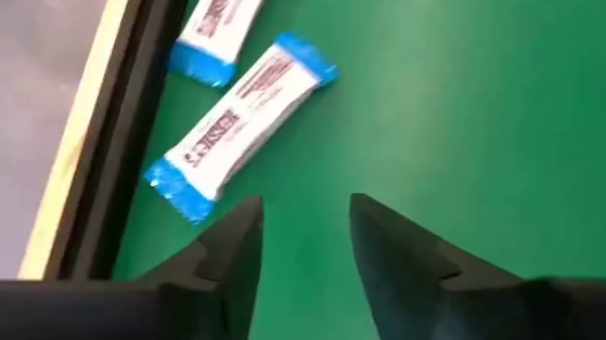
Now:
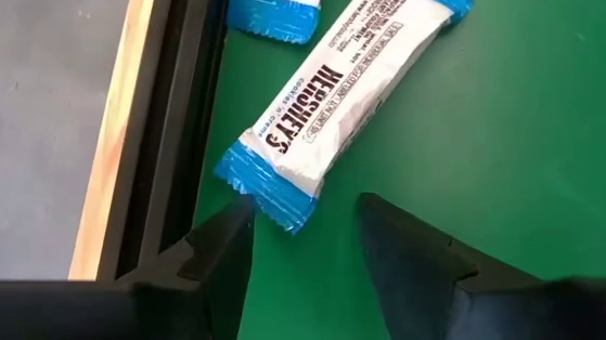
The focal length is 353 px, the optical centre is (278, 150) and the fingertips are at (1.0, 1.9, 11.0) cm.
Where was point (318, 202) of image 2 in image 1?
[216, 203]
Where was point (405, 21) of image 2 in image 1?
[286, 83]
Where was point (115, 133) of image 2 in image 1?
[75, 140]
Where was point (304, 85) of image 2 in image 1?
[213, 122]
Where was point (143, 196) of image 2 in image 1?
[92, 191]
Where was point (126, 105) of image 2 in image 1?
[86, 119]
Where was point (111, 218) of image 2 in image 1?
[67, 204]
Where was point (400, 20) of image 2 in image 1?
[284, 81]
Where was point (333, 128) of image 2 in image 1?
[229, 154]
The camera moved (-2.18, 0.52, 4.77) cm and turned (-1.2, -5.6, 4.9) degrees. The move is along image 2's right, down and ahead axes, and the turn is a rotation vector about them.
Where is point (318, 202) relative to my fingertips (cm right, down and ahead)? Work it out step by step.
In image 1: (216, 203)
Lens distortion: small
Without the rotation = (216, 203) rotated by (1.2, 5.6, -4.9) degrees = (256, 198)
Shift in x = 256 - 318 = -62 px
Pixels from centre = 256 - 278 = -22 px
Depth = (focal length * move right - pixels from centre * move ahead) / shift = (353 * (-2.18) - (-22) * 4.77) / (-62) = (-769.54 - (-104.94)) / (-62) = -664.6 / (-62) = 10.7 cm
Right of the camera = (x - centre x) * depth / focal length = (318 - 278) * 10.7 / 353 = 1.2 cm
Down from the camera = (y - centre y) * depth / focal length = (202 - 150) * 10.7 / 353 = 1.6 cm
Offset = (right, down, depth) - fingertips = (1.2, 1.6, 10.7) - (1.0, 1.9, 11.0) = (0.2, -0.3, -0.3) cm
If I closed now, would that point be between the fingertips? yes
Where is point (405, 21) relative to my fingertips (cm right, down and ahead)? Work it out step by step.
In image 1: (286, 83)
Lens distortion: small
Without the rotation = (286, 83) rotated by (1.2, 5.6, -4.9) degrees = (315, 73)
Shift in x = 315 - 405 = -90 px
Pixels from centre = 315 - 278 = 37 px
Depth = (focal length * move right - pixels from centre * move ahead) / shift = (353 * (-2.18) - 37 * 4.77) / (-90) = (-769.54 - 176.49) / (-90) = -946.03 / (-90) = 10.5 cm
Right of the camera = (x - centre x) * depth / focal length = (405 - 278) * 10.5 / 353 = 3.8 cm
Down from the camera = (y - centre y) * depth / focal length = (21 - 150) * 10.5 / 353 = -3.8 cm
Offset = (right, down, depth) - fingertips = (3.8, -3.8, 10.5) - (1.0, 1.9, 11.0) = (2.8, -5.7, -0.5) cm
If I closed now, would that point be between the fingertips? no
